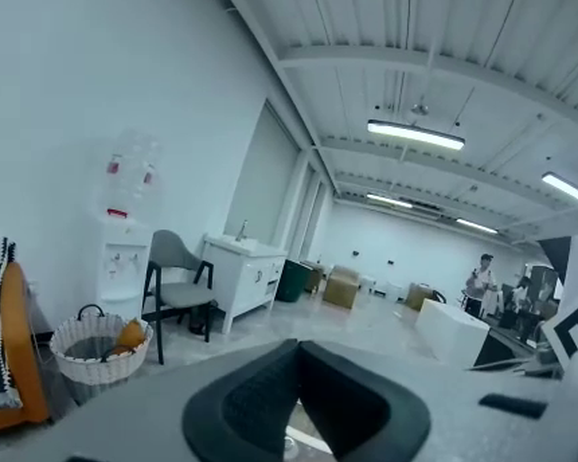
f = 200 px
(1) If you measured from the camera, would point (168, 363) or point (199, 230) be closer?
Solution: Pretty sure it's point (168, 363).
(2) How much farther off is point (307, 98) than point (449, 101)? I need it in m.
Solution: by 0.90 metres
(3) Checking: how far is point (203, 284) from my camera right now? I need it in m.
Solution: It's 1.65 metres away.
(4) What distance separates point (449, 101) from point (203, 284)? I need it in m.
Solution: I'd say 3.12 metres.
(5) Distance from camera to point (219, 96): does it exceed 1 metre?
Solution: Yep.
